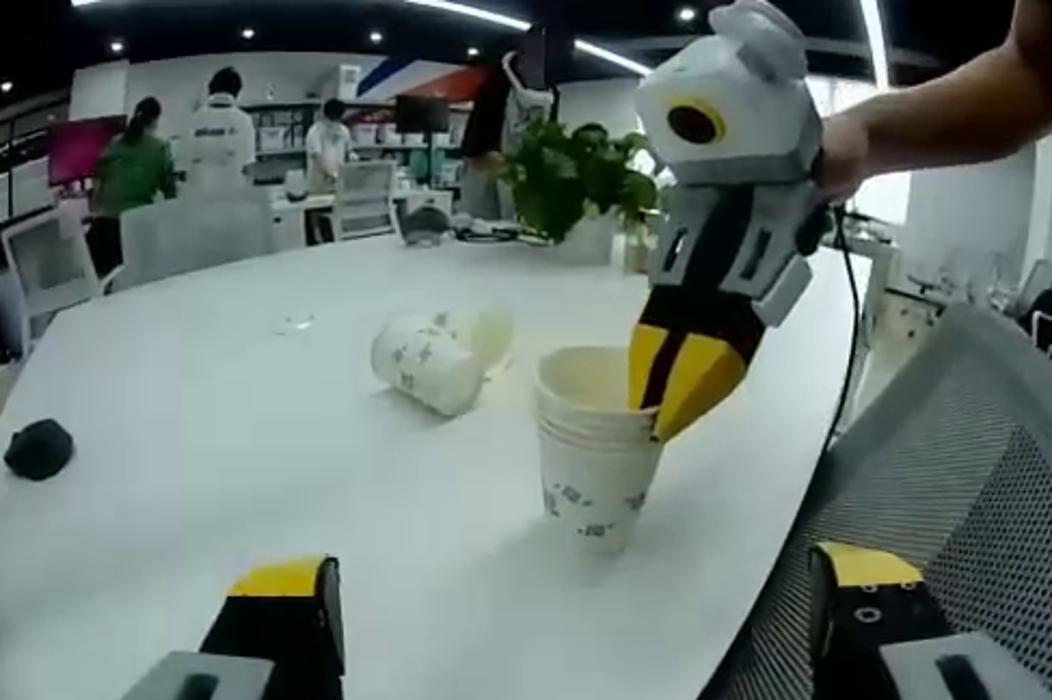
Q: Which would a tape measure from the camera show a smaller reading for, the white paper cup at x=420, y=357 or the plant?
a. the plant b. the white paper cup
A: b.
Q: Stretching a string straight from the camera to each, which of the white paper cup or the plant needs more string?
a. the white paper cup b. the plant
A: b.
